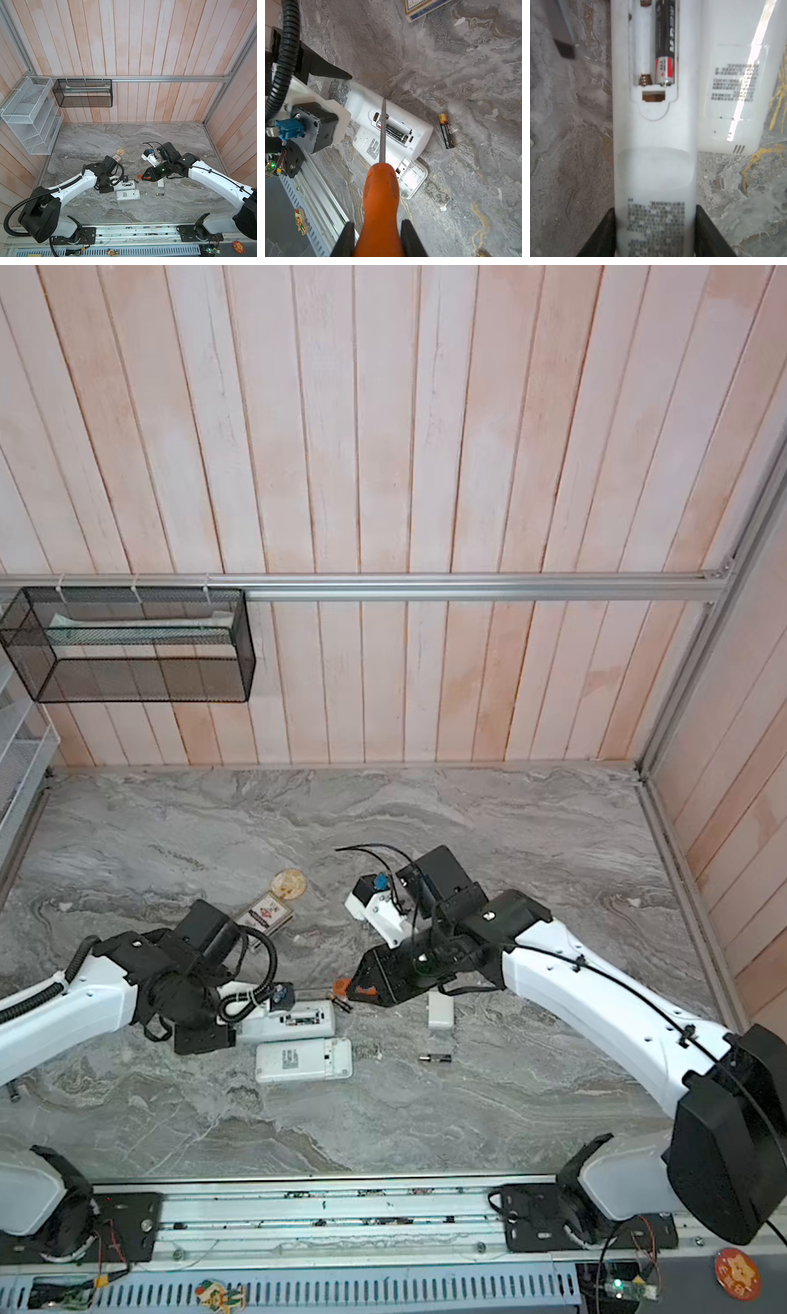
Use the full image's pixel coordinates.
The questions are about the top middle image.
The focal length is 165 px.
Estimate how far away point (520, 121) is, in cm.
17.6
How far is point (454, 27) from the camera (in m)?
0.21
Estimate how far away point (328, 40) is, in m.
0.35
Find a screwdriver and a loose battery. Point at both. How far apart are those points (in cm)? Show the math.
Screwdriver: at (379, 208), depth ≈ 8.2 cm
Loose battery: at (446, 130), depth ≈ 21.2 cm
Difference in the image plane ≈ 9.8 cm
Depth difference = 21.2 - 8.2 = 13.0 cm
Distance = √(difference in the image plane² + depth difference²) = √(9.8² + 13.0²) = 16.3 cm
